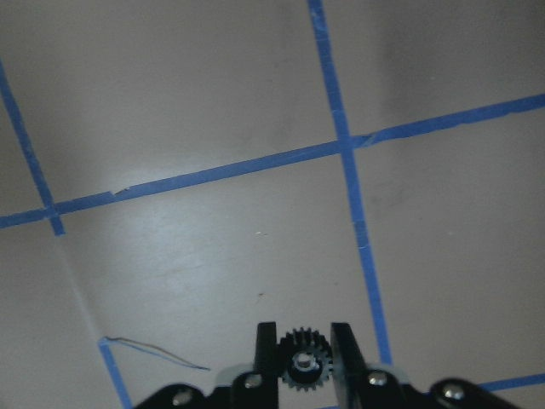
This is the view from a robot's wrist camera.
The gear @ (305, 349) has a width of 1.6 centimeters.
